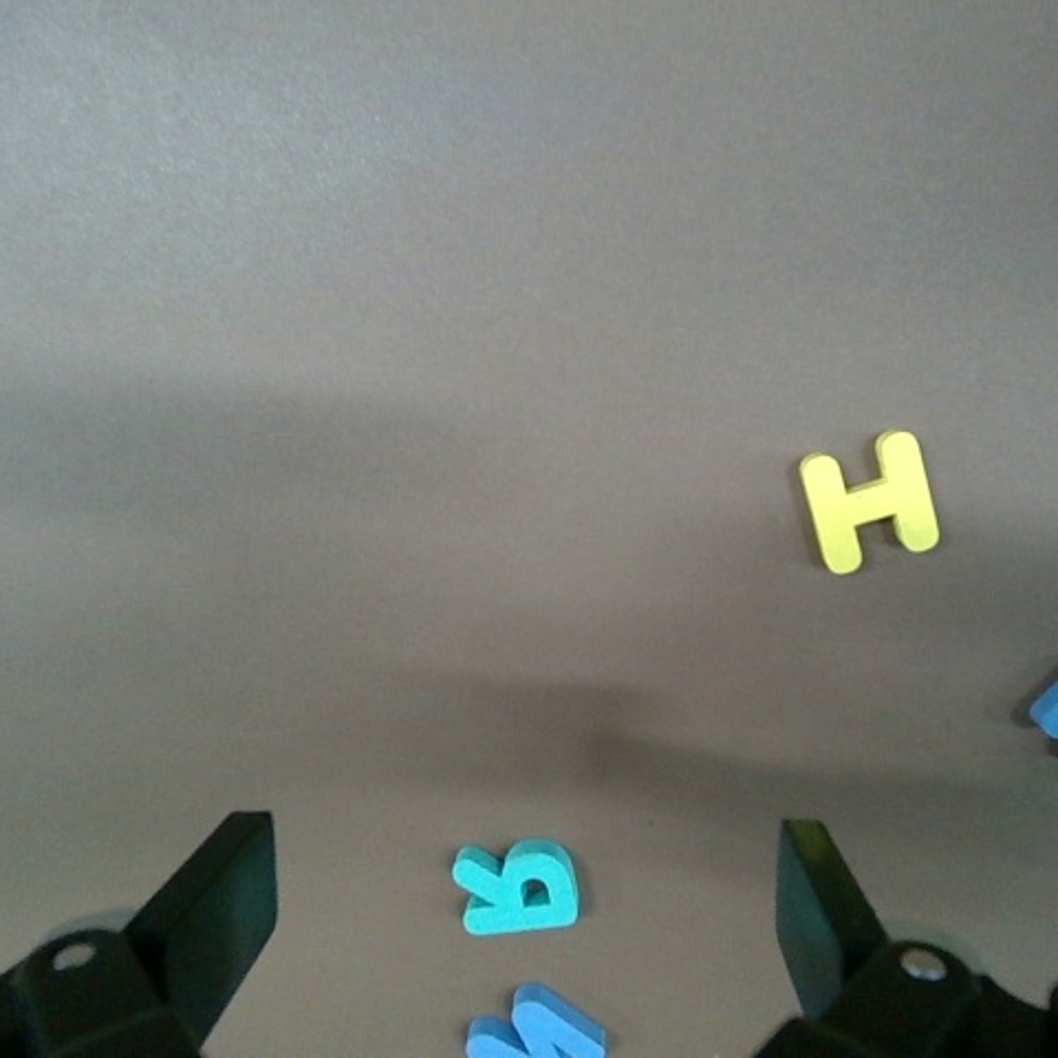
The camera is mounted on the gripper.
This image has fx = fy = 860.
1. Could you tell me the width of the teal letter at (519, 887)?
roughly 3 cm
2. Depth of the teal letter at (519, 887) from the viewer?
Roughly 25 cm.
